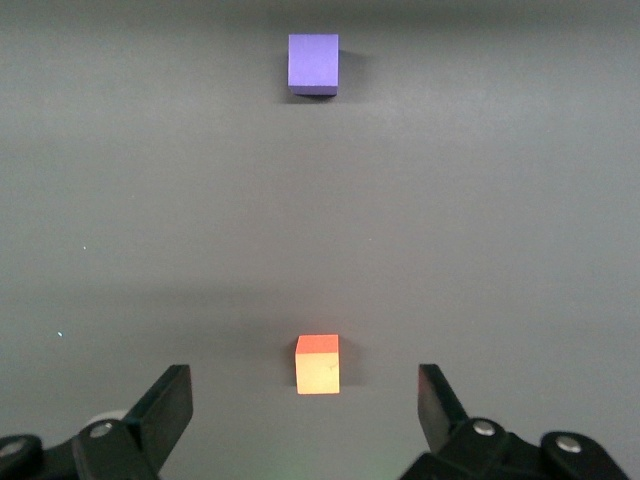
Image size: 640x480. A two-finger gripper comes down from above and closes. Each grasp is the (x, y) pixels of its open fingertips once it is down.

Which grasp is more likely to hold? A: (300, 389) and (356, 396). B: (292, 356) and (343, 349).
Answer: B

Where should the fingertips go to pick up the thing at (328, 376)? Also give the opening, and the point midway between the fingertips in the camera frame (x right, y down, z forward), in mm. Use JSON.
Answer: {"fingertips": [[291, 362], [344, 362]], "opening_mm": 80, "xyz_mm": [-7, 181, 580]}

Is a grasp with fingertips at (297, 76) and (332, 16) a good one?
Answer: No

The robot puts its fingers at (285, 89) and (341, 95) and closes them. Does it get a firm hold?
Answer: Yes

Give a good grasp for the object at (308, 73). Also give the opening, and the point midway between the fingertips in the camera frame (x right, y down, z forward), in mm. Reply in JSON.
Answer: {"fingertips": [[283, 67], [345, 68]], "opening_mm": 81, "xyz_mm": [-11, -227, 505]}

